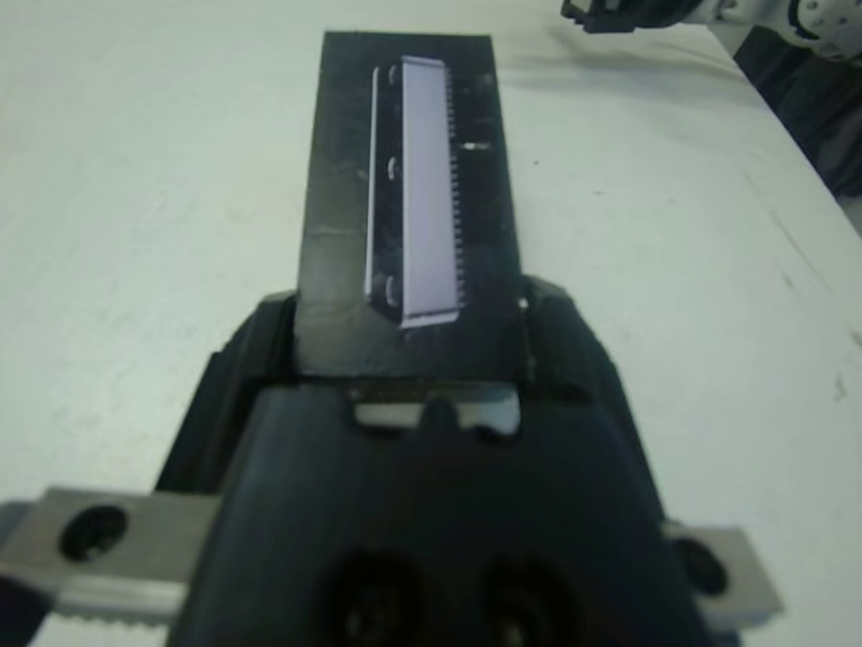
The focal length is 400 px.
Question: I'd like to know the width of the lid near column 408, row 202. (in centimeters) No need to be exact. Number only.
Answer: 5

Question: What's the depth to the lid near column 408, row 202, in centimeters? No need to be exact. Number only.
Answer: 11

